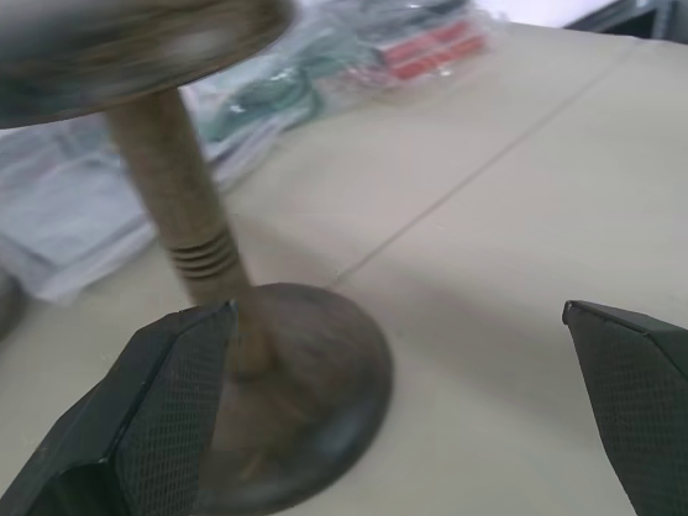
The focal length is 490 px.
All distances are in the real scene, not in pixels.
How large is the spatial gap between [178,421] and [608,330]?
7.3 centimetres

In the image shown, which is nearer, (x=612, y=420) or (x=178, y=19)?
(x=612, y=420)

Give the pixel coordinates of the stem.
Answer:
(172, 187)

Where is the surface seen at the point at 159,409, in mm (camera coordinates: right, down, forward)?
(-25, 21, 66)

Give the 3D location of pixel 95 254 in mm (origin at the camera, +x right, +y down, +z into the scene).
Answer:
(-183, -2, 364)

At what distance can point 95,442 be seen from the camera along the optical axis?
57 mm

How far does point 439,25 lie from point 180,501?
2.055 ft

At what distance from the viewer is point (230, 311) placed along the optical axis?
10.0cm

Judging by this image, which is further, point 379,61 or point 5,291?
point 379,61

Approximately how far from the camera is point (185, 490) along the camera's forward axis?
0.235 ft

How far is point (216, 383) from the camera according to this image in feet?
0.291

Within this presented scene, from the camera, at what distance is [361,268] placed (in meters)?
0.356

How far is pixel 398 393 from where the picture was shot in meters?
0.273

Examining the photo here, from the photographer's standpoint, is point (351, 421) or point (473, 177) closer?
point (351, 421)

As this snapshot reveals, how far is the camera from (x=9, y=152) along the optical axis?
1.510 ft

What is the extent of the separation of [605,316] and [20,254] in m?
0.384

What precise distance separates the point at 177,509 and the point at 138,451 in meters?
0.014

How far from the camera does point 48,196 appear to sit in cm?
41.2
